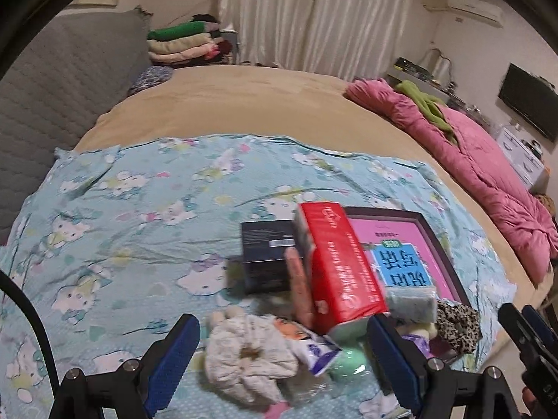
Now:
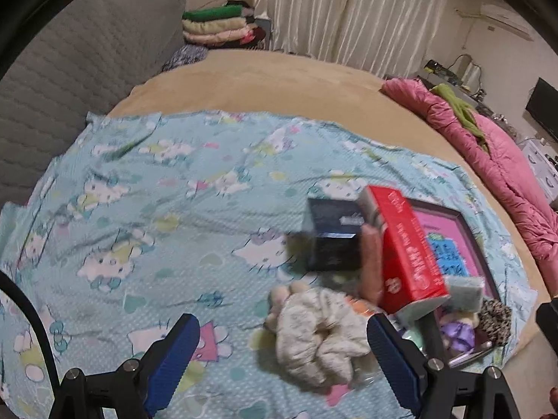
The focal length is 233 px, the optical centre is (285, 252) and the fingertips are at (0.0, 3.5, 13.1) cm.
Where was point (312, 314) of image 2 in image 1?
[235, 340]
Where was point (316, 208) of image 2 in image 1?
[248, 233]
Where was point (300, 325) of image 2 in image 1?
[223, 351]
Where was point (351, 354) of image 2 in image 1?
[274, 377]
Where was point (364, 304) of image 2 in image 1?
[295, 326]
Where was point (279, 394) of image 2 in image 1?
[218, 411]
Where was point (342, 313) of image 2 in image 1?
[266, 337]
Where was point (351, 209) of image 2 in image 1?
[282, 231]
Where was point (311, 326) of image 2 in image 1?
[234, 351]
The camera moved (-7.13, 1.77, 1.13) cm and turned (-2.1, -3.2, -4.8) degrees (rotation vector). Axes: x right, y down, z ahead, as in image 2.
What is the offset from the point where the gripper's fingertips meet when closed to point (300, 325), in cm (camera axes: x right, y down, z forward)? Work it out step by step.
Same point in image 1: (223, 351)
Lens distortion: too large to triangulate
Depth: about 20.7 cm
Right of the camera: about 1.4 cm
Down from the camera: about 6.7 cm
From the fingertips = (right, down, depth) - fingertips = (1.4, 6.7, 20.7) - (0.0, 3.5, 13.1) = (1.4, 3.2, 7.6) cm
Between the fingers? no
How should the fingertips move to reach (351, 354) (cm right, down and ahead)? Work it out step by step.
Same point in image 1: (274, 377)
Lens distortion: too large to triangulate
Depth: about 20.3 cm
Right of the camera: about 6.4 cm
Down from the camera: about 9.9 cm
From the fingertips = (right, down, depth) - fingertips = (6.4, 9.9, 20.3) - (0.0, 3.5, 13.1) = (6.4, 6.4, 7.2) cm
Between the fingers? no
